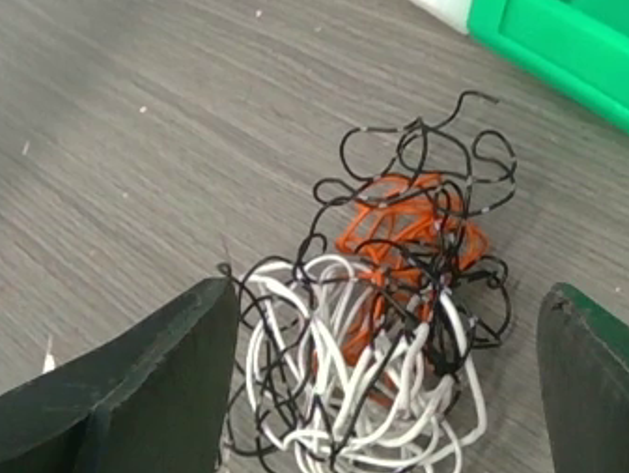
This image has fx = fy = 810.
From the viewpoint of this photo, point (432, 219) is 28.1 cm away.
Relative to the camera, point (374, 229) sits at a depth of 29.6 cm.
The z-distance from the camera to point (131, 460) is 9.7 cm.
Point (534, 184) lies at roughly 30.1 cm from the camera.
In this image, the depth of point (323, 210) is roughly 33.2 cm.
